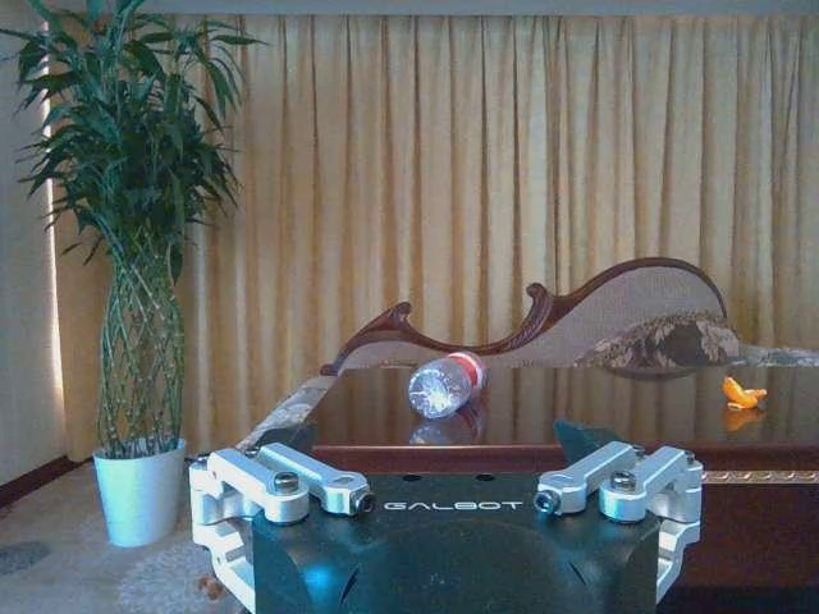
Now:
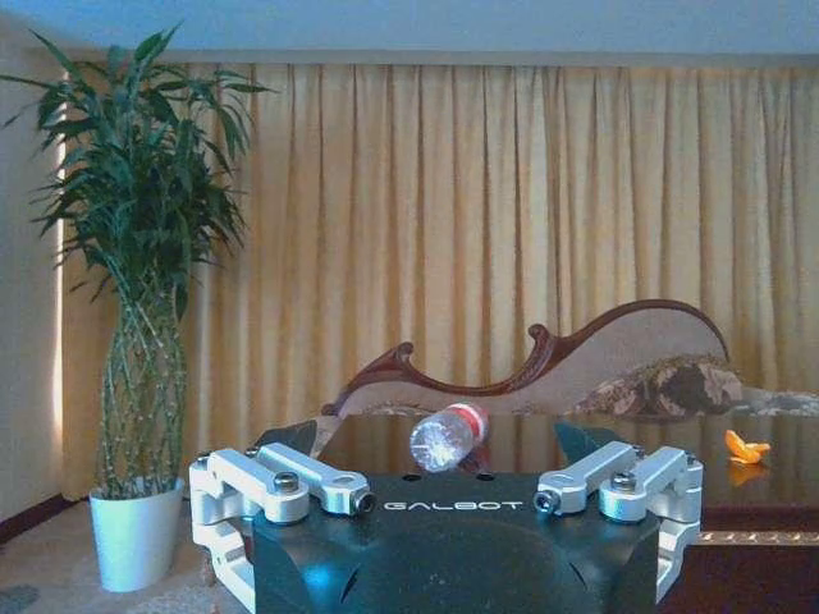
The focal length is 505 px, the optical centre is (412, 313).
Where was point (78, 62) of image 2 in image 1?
[57, 11]
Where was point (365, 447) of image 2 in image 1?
[364, 397]
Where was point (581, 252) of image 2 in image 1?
[580, 211]
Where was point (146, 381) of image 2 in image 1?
[144, 343]
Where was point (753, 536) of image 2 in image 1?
[748, 476]
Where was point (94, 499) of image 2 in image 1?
[98, 459]
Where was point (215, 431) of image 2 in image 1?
[215, 393]
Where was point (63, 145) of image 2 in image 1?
[47, 100]
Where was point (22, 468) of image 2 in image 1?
[25, 430]
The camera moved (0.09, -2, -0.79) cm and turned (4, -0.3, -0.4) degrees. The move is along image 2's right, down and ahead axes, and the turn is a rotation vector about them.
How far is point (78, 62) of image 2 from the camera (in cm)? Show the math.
Match in image 1: (57, 11)
Lens distortion: small
With the camera's turn undone = (57, 11) rotated by (-4, 0.3, 0.4) degrees = (76, 56)
Shift in y = 56 - 62 = -6 px, too small to triangulate
Depth ≈ 252.5 cm
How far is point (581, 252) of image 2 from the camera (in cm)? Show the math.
Match in image 1: (580, 211)
Lens distortion: small
With the camera's turn undone = (580, 211) rotated by (-4, 0.3, 0.4) degrees = (582, 248)
Shift in y = 248 - 252 = -4 px, too small to triangulate
Depth ≈ 265.5 cm
